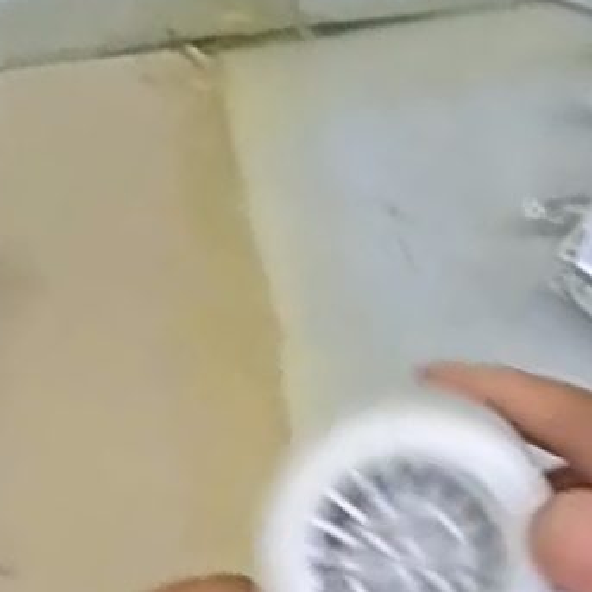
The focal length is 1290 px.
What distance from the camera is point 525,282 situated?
0.452 meters

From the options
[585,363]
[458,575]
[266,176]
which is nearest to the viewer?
[458,575]

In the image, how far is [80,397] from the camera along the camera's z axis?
16.97 inches

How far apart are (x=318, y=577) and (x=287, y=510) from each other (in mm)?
14

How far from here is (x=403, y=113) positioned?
1.626ft

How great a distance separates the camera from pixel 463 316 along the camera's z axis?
1.465ft

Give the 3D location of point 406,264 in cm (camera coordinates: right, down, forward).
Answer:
(3.9, -1.1, 45.9)

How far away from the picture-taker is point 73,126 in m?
0.496

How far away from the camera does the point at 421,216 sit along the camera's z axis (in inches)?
18.54

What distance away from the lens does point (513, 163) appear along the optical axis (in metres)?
0.481

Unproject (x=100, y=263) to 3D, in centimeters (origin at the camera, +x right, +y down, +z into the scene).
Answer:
(-6.8, -1.1, 46.0)

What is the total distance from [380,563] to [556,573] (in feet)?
0.107

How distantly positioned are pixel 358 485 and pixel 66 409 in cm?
20.8

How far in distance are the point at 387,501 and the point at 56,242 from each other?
25.6cm

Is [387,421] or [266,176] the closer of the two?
[387,421]

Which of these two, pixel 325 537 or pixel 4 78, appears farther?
pixel 4 78

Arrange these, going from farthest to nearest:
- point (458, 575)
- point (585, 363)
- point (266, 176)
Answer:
1. point (266, 176)
2. point (585, 363)
3. point (458, 575)

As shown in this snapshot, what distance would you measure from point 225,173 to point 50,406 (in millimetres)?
111

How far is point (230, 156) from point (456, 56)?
0.326 ft

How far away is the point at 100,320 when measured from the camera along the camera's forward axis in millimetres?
447

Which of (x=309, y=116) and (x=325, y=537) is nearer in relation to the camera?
(x=325, y=537)

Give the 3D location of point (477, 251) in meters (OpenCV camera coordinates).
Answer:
(0.065, -0.016, 0.461)

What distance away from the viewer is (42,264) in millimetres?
461
